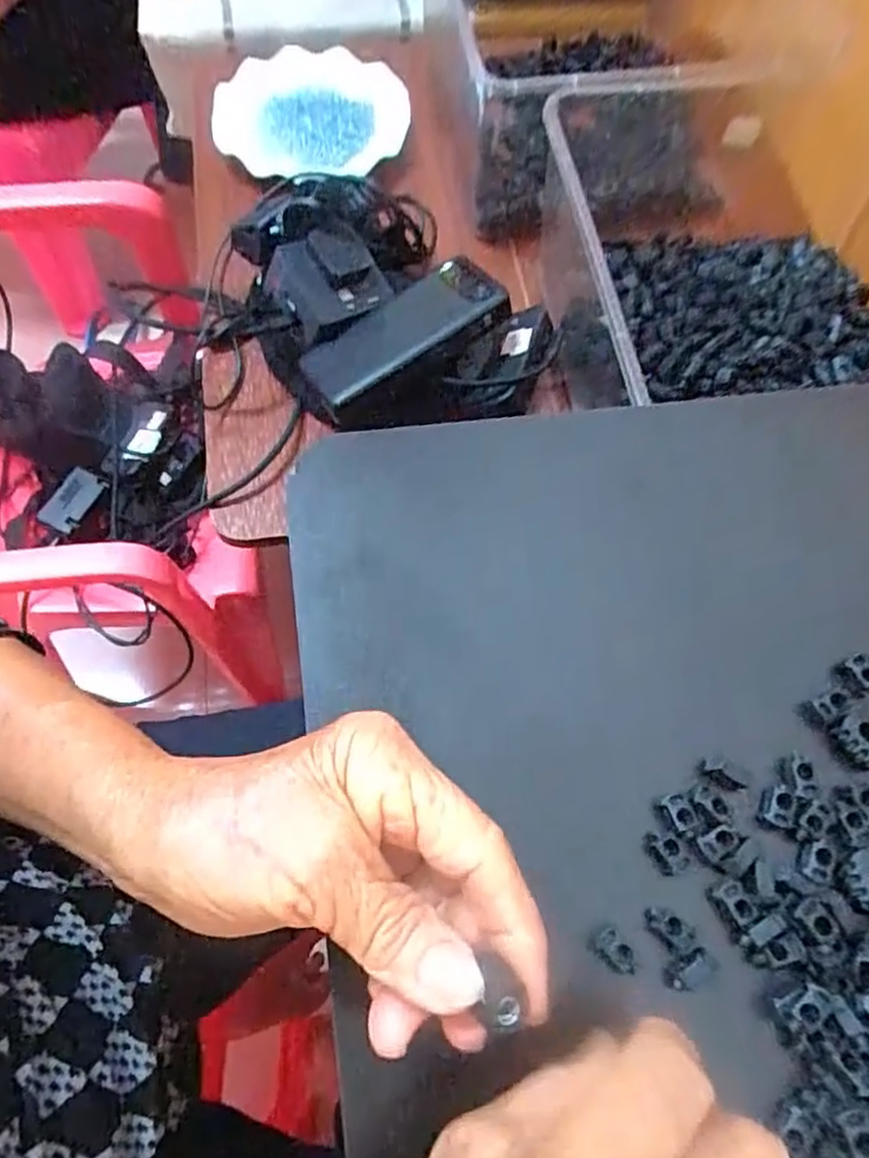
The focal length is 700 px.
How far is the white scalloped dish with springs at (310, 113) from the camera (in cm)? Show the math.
Edges: (210, 115), (411, 109)
Real span ~ 20.1 cm
Span in pixels = sqrt((411 - 210)**2 + (115 - 109)**2) = 201 px
Depth = focal length * real span / span in pixels = 700 * 20.1 / 201 = 70.0 cm
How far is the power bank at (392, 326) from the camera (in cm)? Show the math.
Edges: (308, 386), (495, 279)
Real span ~ 16.5 cm
Span in pixels = sqrt((495 - 308)**2 + (386 - 279)**2) = 215 px
Depth = focal length * real span / span in pixels = 700 * 16.5 / 215 = 53.7 cm
